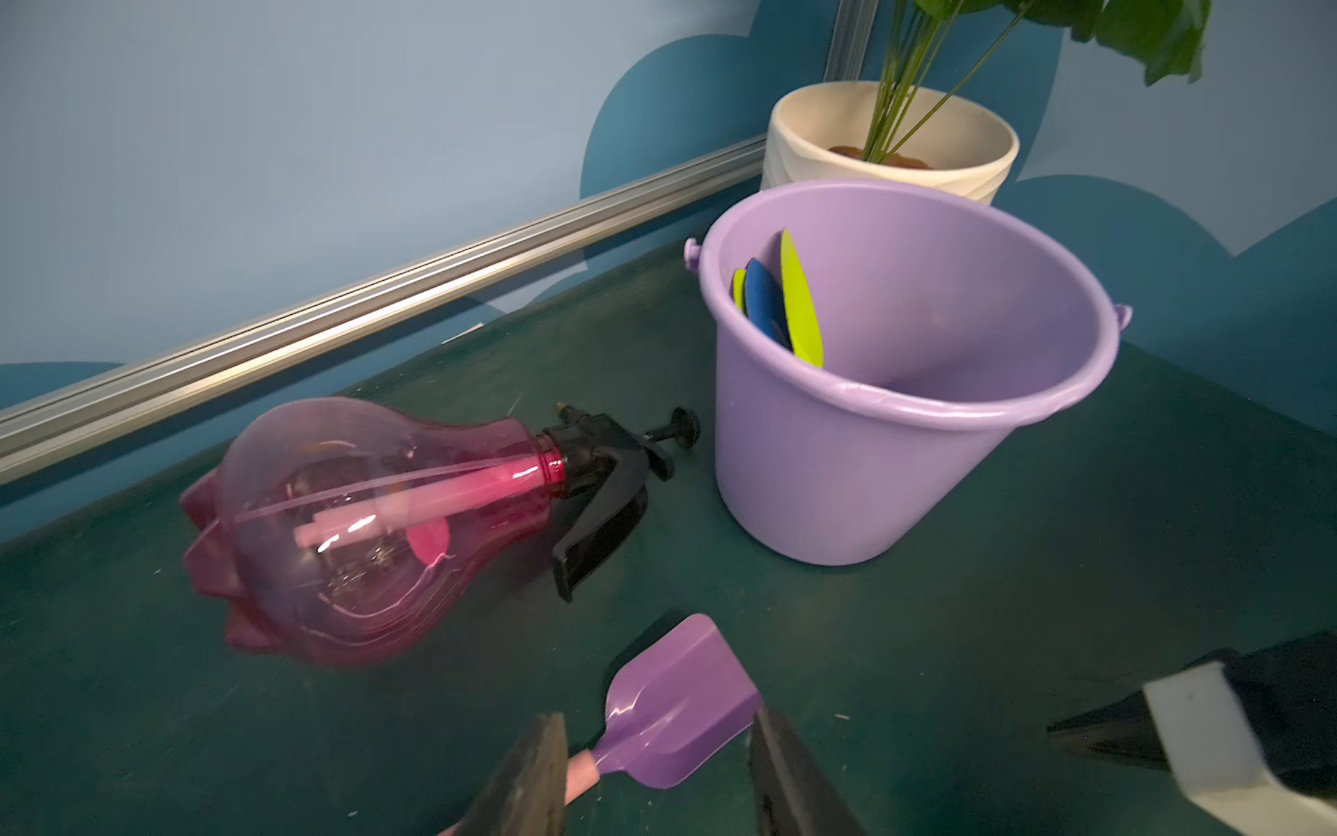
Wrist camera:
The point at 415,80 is nineteen centimetres above the tabletop.
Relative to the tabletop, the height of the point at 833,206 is sixteen centimetres.
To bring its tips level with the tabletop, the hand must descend twenty-one centimetres.
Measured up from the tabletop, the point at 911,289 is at twelve centimetres.
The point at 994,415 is seventeen centimetres above the tabletop.
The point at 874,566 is zero centimetres above the tabletop.
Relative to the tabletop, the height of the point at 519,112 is sixteen centimetres.
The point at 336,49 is twenty-one centimetres above the tabletop.
